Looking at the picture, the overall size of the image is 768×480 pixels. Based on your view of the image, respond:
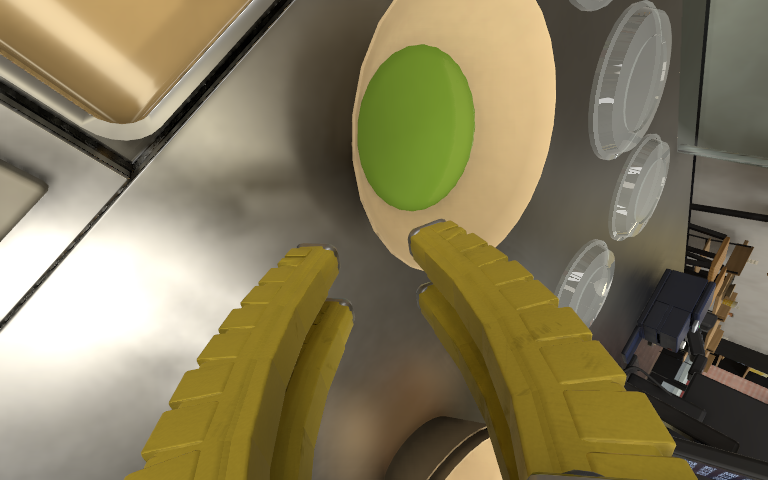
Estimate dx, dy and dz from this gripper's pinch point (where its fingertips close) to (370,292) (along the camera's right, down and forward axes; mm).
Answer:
(-10, 27, 130)

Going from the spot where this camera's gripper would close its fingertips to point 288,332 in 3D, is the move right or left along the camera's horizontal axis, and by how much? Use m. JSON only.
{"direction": "left", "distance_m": 0.027}

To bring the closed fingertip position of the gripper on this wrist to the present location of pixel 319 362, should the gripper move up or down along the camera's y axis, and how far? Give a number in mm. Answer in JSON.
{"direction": "down", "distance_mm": 28}

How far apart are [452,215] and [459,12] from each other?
14.4 centimetres

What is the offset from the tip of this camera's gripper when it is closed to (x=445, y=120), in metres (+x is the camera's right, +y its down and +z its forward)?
(0.052, -0.116, 0.115)

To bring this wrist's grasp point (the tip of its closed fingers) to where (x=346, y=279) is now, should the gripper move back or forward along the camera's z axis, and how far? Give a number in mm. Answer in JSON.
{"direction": "forward", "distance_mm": 110}

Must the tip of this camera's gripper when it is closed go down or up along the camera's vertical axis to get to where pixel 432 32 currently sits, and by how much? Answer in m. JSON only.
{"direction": "up", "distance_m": 0.160}

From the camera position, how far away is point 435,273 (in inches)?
4.54

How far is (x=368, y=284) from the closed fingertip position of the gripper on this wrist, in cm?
12.8

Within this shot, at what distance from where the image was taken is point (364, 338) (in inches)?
11.32

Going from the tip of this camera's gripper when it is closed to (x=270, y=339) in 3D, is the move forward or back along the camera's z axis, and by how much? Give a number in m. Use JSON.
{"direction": "back", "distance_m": 0.055}

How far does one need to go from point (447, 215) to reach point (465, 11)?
0.144m

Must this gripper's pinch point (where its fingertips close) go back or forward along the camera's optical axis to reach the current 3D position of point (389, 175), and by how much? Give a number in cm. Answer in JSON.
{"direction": "forward", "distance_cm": 9.8}

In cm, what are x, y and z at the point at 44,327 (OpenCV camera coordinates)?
(-16.5, 4.2, 15.5)

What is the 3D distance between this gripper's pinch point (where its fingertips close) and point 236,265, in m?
0.106

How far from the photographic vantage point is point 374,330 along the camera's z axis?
0.292 m

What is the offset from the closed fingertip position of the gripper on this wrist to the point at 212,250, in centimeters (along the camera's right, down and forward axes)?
(-10.0, -1.2, 4.4)

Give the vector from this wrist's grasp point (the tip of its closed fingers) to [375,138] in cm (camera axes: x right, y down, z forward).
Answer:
(-0.4, -9.0, 8.1)

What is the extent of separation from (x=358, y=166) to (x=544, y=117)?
7.09 inches

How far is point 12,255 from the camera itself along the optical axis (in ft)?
0.464
